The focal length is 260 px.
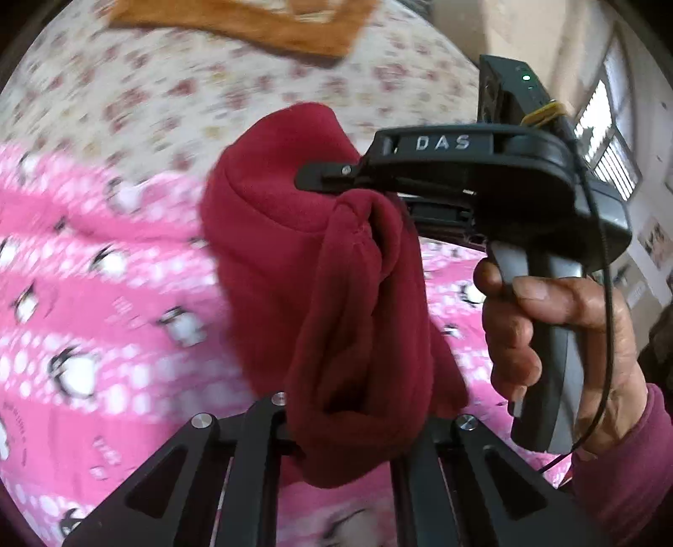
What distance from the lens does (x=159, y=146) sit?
22.9cm

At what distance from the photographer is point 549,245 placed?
8.6 cm

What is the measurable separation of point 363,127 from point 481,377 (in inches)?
16.72

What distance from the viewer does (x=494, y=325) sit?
3.93 inches

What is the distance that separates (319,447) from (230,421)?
0.03 metres

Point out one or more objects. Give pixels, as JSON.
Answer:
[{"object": "window", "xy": [610, 139]}, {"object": "pink penguin blanket", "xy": [84, 303]}, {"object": "dark red fleece garment", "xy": [303, 269]}]

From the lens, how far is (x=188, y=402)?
0.510ft

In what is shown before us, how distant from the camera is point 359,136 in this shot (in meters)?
0.38

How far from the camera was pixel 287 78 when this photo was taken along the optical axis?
28.4 centimetres

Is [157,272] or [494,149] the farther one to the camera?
[157,272]

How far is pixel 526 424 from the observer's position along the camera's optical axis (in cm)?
8.4

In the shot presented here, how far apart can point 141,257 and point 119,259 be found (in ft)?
0.09

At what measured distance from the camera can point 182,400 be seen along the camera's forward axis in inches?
6.06

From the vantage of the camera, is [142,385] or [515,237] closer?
[515,237]

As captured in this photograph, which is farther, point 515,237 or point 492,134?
point 515,237

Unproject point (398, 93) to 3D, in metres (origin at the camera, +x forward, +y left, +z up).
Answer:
(0.353, -0.107, 0.328)

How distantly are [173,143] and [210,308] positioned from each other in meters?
0.21

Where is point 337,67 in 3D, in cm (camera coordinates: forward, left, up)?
(29.2, -0.1, 32.5)
